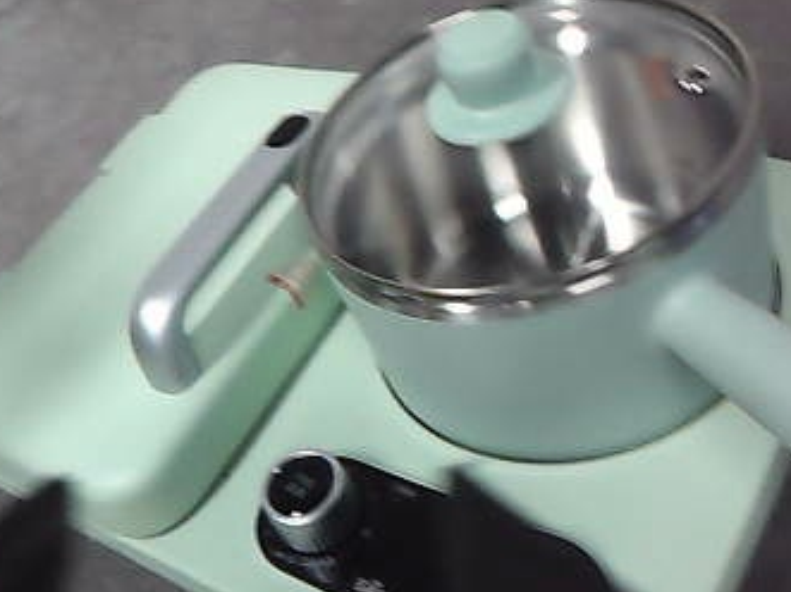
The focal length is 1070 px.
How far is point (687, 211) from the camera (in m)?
0.323
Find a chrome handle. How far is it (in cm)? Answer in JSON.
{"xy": [161, 337], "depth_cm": 42.2}
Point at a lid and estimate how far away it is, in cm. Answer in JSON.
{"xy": [558, 134], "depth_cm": 36.1}
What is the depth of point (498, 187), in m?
0.378
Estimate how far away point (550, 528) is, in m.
0.366
